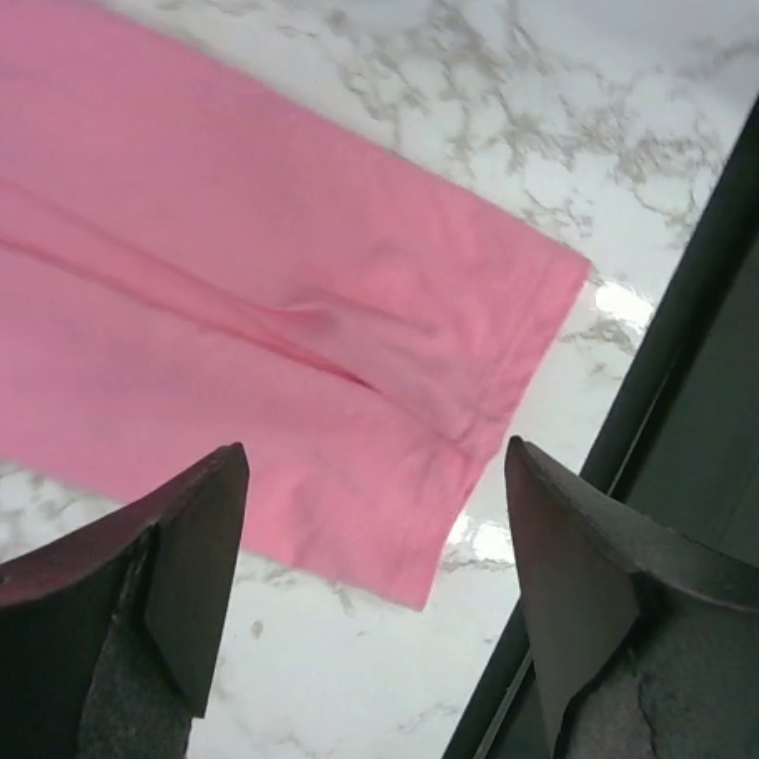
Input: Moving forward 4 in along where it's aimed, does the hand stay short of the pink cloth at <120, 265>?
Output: yep
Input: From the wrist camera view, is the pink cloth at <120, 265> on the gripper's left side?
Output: yep
